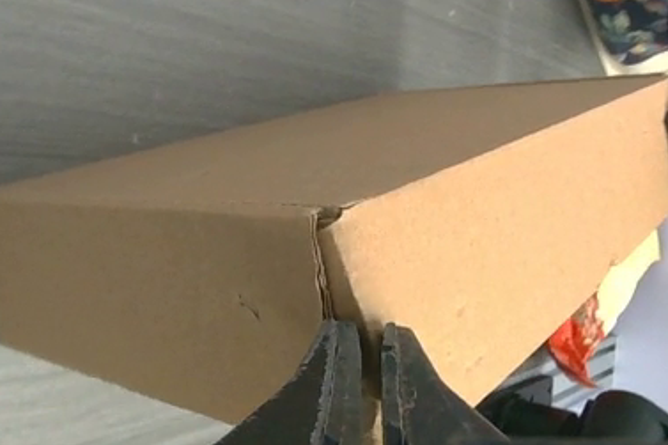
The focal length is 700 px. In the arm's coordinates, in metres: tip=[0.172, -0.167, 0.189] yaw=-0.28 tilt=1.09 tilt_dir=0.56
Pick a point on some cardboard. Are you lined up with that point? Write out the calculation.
Cardboard: at (174, 272)
Spot straight below the gripper: (263, 317)
Gap right in the image ≈ -0.007 m
Gap up in the image ≈ 0.009 m
Image right, in the arm's axes = (cos(yaw), sin(yaw)) = (cos(-0.28), sin(-0.28)) = (0.961, -0.276)
Image up, in the arm's axes = (-sin(yaw), cos(yaw)) = (0.276, 0.961)
Move = gap right · image right + gap up · image up = -0.007 · (0.961, -0.276) + 0.009 · (0.276, 0.961) = (-0.004, 0.011) m
Goal = tip + move = (0.172, -0.167) + (-0.004, 0.011) = (0.168, -0.156) m
Length of the move = √((-0.004)² + 0.011²) = 0.012 m
Lined up (within 0.02 m)? 0.012 < 0.02, so yes
